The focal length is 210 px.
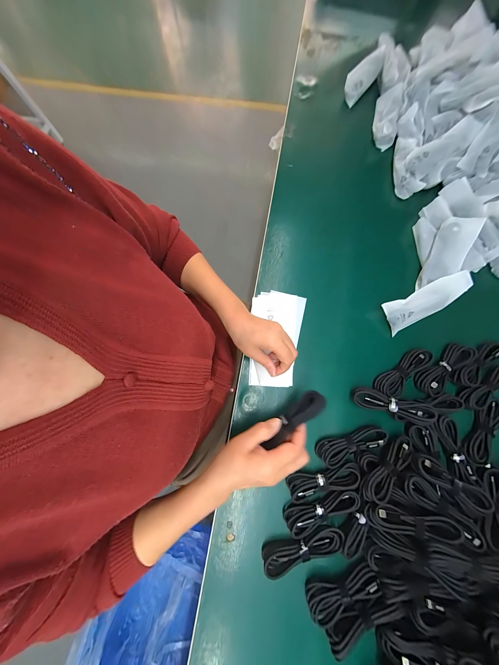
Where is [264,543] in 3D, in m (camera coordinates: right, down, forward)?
(0.023, 0.314, 0.314)

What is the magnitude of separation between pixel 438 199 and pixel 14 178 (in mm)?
595

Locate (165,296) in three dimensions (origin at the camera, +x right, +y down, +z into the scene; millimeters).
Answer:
(-91, -39, 228)

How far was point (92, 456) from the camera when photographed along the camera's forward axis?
0.166m

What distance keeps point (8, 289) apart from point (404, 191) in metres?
0.616

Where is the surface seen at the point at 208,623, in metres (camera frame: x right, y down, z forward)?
(-0.060, 0.425, 0.309)

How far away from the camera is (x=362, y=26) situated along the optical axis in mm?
558

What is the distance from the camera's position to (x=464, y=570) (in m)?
0.254

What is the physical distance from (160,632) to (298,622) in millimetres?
1027

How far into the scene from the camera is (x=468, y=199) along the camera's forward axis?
0.398 meters

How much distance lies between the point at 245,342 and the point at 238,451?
145 mm

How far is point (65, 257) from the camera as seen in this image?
6.27 inches

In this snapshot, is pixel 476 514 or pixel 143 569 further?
pixel 476 514

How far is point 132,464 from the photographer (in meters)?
0.187

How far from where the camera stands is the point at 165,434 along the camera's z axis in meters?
0.209

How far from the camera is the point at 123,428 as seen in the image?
0.601 ft

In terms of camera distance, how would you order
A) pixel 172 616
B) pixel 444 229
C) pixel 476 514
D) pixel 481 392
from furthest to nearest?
pixel 172 616 → pixel 444 229 → pixel 481 392 → pixel 476 514

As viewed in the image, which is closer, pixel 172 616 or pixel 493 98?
pixel 493 98

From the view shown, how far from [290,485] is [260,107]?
2190 mm

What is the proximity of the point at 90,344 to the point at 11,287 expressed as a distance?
0.055 metres

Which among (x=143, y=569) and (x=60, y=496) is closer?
(x=60, y=496)

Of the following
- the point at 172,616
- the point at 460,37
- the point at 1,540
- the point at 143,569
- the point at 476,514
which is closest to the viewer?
the point at 1,540

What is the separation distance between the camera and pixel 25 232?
143 mm
